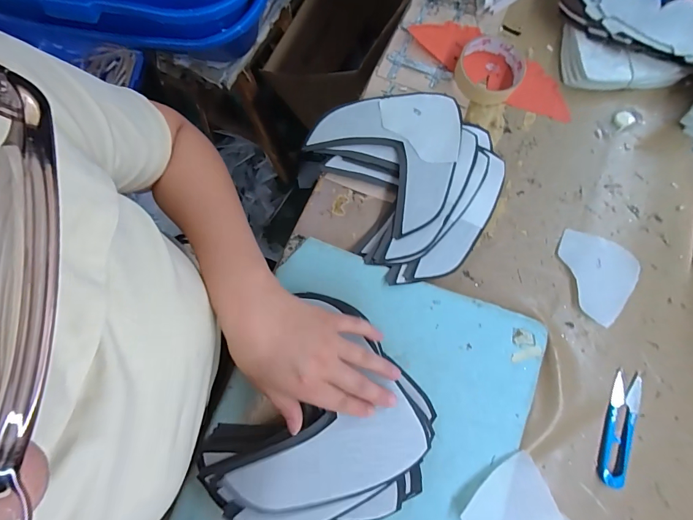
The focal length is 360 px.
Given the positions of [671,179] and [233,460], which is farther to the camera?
[671,179]

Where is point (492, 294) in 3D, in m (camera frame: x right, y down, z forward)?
(0.170, 0.040, 0.421)

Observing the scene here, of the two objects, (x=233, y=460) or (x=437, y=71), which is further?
(x=437, y=71)

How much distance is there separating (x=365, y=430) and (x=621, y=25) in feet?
1.780

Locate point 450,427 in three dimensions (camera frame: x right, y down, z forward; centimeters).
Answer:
(10.4, 16.7, 36.4)

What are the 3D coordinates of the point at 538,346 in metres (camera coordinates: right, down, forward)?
(0.202, 0.091, 0.381)

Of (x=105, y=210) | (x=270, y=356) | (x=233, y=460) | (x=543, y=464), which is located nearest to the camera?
(x=105, y=210)

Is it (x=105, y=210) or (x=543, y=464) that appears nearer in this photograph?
(x=105, y=210)

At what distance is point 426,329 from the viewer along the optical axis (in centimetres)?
39.0

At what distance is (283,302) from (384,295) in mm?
136

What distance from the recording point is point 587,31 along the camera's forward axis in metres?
0.454

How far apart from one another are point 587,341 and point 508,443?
0.147 meters

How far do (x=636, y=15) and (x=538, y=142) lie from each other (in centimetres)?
18.9

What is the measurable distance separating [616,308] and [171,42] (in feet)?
2.459

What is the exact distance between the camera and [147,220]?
26.6cm

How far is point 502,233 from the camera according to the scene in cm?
43.5

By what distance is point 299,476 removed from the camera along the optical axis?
0.327m

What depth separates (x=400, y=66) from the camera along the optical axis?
477 mm

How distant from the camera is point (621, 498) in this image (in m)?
0.373

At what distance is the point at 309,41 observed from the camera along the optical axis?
941 mm

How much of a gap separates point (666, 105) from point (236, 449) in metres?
0.644

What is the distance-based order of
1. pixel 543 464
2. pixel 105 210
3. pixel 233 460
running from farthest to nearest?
pixel 543 464, pixel 233 460, pixel 105 210

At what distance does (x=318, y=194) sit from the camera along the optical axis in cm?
45.3
